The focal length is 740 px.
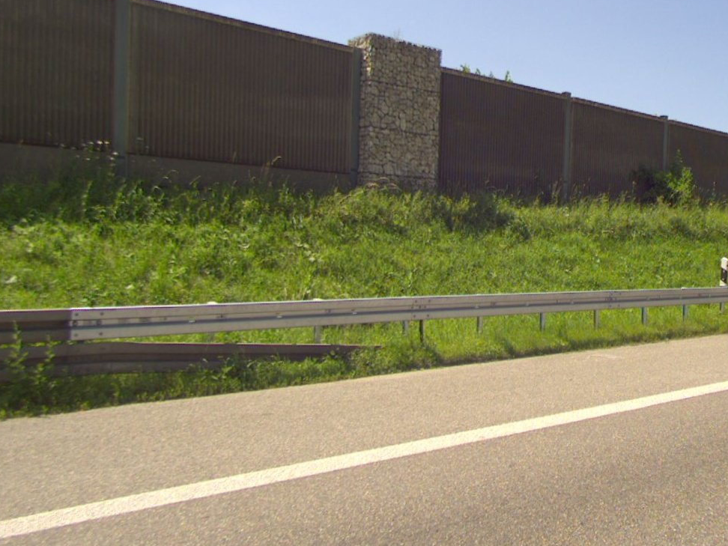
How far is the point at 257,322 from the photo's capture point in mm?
8651

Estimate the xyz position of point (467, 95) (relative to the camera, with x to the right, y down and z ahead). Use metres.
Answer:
(2.65, -4.36, 18.69)

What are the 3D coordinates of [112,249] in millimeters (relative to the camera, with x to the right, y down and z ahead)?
(-3727, -358, 12032)

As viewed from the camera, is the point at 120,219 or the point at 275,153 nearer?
the point at 120,219

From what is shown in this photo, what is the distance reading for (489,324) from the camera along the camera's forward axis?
1181cm

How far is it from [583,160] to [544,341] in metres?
11.7

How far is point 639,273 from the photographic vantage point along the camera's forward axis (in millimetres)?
17781

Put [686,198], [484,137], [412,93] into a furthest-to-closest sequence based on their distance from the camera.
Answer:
[686,198], [484,137], [412,93]

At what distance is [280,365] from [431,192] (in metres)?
8.64

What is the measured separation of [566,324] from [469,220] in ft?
17.9

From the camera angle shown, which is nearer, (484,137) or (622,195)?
(484,137)

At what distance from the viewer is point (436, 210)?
16.4 m

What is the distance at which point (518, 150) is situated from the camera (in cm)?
1975

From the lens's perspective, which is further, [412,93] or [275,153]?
[412,93]

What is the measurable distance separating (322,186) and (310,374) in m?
8.26

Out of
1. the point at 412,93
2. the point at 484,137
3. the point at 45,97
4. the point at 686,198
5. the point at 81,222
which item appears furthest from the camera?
the point at 686,198

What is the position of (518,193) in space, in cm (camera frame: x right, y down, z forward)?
(411, -204, 1935)

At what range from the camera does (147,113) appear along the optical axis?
14.4 metres

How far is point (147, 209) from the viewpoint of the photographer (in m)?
13.1

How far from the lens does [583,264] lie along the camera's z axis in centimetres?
1688

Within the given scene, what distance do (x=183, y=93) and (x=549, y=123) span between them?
10.2 meters

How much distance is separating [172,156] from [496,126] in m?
8.54

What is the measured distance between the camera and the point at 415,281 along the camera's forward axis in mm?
14141
